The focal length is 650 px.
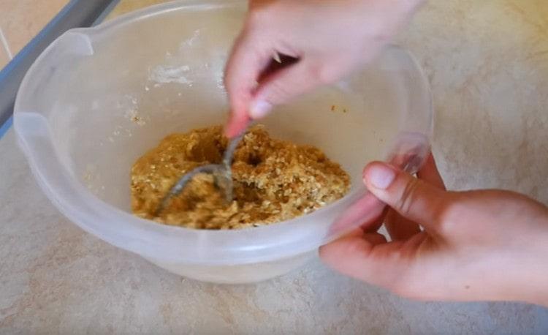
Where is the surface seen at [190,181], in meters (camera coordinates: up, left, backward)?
(-0.01, 0.07, -0.53)

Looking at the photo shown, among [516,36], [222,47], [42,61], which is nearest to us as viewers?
[42,61]

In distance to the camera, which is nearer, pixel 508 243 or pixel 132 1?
pixel 508 243

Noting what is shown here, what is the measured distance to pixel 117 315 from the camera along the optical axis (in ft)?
1.64

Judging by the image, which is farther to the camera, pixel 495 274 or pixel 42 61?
pixel 42 61

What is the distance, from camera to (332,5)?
1.26 feet

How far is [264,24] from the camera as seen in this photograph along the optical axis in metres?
0.39

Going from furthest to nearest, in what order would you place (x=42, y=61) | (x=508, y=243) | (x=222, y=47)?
(x=222, y=47)
(x=42, y=61)
(x=508, y=243)

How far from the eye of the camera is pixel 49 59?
514mm

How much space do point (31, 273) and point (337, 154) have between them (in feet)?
0.93

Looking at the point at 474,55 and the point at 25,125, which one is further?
the point at 474,55

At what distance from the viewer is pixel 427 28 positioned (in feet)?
2.48

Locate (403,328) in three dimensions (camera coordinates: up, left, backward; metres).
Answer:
(-0.12, -0.10, -0.50)

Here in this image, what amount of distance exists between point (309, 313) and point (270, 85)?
0.62 ft

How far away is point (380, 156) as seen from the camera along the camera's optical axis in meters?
0.52

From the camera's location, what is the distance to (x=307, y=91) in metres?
0.43

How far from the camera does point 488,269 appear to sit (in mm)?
401

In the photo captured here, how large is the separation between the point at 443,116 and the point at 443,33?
5.5 inches

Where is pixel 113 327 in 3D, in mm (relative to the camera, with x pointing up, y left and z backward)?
(-122, 122, -493)

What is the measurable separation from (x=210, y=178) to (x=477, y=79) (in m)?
0.33

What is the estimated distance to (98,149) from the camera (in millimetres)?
554

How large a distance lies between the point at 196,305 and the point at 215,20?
0.85ft

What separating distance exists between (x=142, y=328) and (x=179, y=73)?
0.82ft
